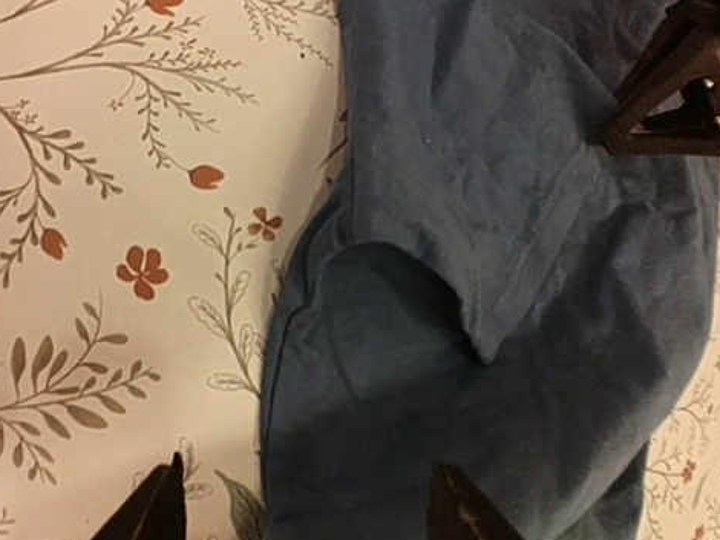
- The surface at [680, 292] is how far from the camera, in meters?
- approx. 0.234 m
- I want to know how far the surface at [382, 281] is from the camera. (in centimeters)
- approx. 19.3 cm
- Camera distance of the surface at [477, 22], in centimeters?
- approx. 22.7 cm
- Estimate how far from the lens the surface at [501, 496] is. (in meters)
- approx. 0.146 m
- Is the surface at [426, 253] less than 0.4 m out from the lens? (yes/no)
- yes
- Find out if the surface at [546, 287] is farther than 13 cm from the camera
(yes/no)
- yes
